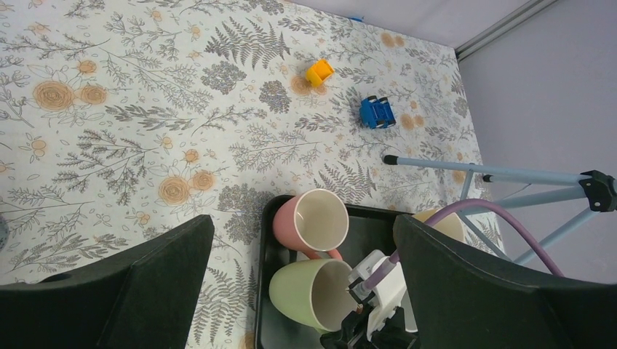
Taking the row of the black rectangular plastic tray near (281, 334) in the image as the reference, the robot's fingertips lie above it.
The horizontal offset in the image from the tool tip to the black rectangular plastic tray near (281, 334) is 3.8 centimetres left.
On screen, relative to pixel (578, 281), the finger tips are higher.
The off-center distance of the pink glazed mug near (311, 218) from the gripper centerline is 0.4 centimetres right.
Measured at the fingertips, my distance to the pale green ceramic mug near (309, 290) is 22.5 centimetres.
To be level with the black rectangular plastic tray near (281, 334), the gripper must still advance 3.3 centimetres.
